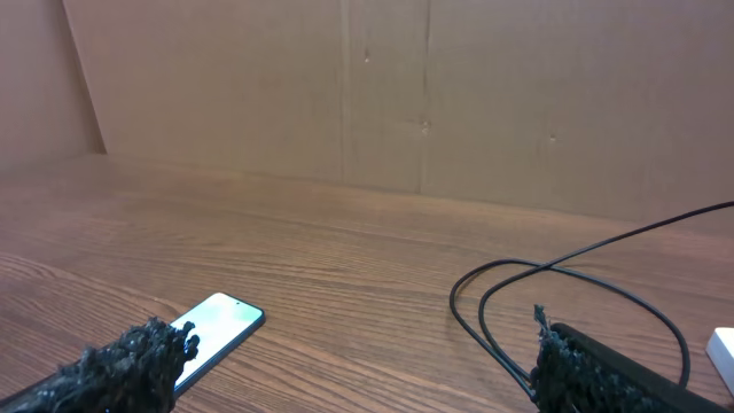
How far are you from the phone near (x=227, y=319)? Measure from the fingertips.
Distance is 31.3 cm.
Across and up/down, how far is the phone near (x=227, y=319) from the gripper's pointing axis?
Go 13.6 cm to the left and 18.4 cm down.
